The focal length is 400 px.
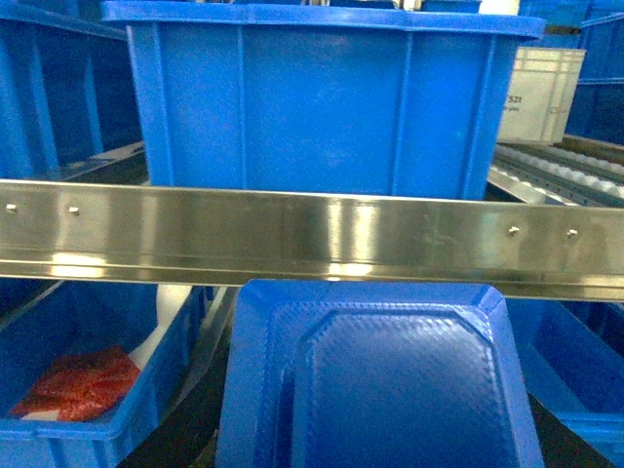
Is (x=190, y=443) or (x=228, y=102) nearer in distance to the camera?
(x=190, y=443)

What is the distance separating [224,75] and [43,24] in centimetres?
18.6

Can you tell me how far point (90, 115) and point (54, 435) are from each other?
44.3 centimetres

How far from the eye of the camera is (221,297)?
1.223 m

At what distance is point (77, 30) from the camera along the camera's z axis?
0.413 m

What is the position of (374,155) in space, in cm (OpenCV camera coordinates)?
(4.7, -7.7, 34.6)

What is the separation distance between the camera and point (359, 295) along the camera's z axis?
6.8 cm

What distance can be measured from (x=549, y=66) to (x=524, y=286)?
32.93 inches

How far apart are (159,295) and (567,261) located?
91.0 centimetres

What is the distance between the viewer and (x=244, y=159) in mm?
343

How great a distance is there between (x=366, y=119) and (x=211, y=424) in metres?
0.304

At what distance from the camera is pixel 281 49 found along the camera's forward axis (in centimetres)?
30.9

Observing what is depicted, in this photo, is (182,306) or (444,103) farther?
(182,306)

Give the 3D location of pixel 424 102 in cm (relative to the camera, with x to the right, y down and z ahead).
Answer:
(8.6, -11.8, 33.0)

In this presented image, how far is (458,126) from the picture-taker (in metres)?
0.339

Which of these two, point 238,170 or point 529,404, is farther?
point 238,170

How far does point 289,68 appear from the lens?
12.38 inches

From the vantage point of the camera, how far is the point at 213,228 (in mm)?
337

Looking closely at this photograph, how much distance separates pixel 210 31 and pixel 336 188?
161mm

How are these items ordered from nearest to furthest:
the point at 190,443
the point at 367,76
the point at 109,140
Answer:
1. the point at 190,443
2. the point at 367,76
3. the point at 109,140

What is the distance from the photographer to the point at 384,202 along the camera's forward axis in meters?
0.328

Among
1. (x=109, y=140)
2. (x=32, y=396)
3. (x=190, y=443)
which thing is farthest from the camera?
(x=32, y=396)

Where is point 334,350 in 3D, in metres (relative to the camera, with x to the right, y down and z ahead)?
(0.002, 0.017, 0.063)
